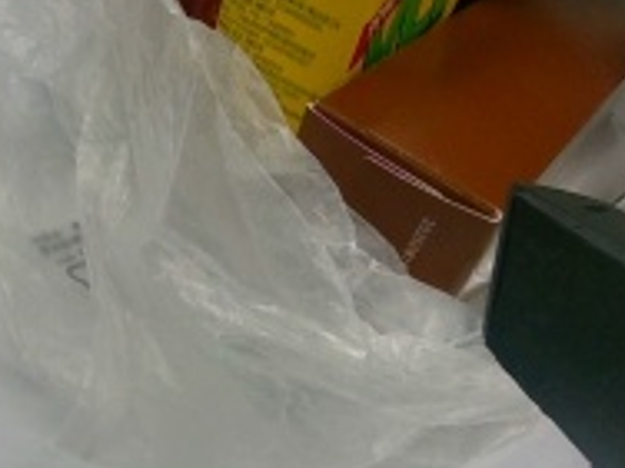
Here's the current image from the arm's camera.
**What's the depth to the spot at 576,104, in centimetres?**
About 20.5 cm.

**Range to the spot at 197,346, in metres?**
About 0.116 m.

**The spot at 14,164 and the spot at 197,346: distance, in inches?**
About 3.6 in.

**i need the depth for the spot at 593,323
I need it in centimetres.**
About 9.0 cm.

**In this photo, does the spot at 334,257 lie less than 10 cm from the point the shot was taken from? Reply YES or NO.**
NO.

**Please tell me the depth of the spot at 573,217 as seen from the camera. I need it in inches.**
About 3.8 in.

